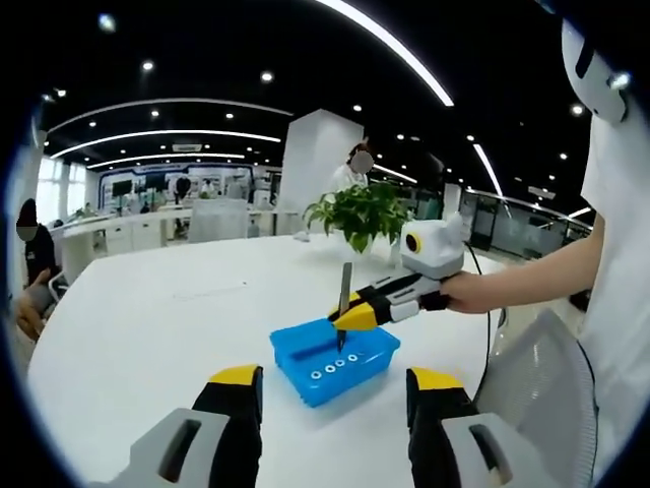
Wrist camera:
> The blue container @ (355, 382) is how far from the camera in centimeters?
About 26.8 cm.
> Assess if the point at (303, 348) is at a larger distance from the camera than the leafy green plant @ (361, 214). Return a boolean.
False
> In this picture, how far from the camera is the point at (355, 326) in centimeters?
About 23.7 cm.
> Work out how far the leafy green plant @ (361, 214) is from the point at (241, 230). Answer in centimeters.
About 109.6 cm.
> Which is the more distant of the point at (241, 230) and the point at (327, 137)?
The point at (327, 137).
